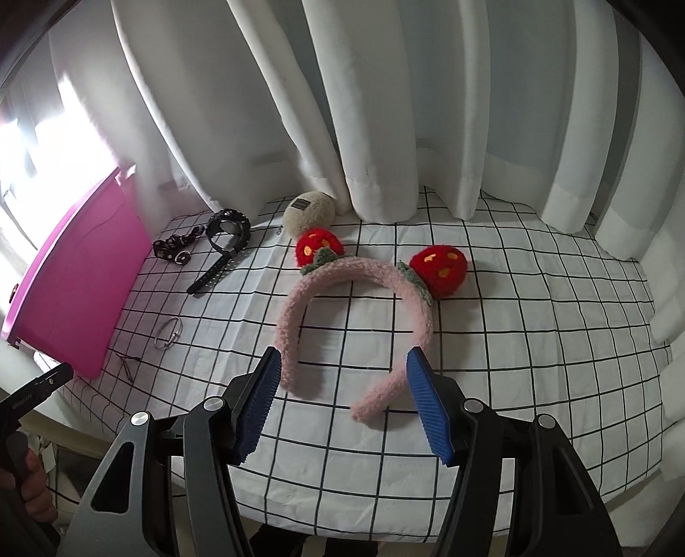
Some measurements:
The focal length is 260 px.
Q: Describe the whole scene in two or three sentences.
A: A fluffy pink headband with two red strawberry-like decorations lies on a white cloth with a black grid pattern, between the two jaws of a gripper. Behind it are a beige round object and some black items, with a pink bin to the left. White curtains hang along the back, and part of a hand holding a black device shows at the lower left.
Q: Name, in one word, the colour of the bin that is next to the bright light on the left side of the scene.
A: Pink
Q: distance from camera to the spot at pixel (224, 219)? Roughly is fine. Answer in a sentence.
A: The photo places the spot at pixel (224, 219) at a depth of 34 centimetres.
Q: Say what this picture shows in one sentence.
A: A gripper with blue-padded jaws is positioned in front of a fluffy pink headband with red decorations on a white, black-gridded surface.
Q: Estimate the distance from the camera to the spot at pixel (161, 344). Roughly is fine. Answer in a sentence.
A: The estimated depth of the spot at pixel (161, 344) from the camera is 29 centimetres.
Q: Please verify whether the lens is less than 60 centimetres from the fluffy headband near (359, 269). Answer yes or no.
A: Yes
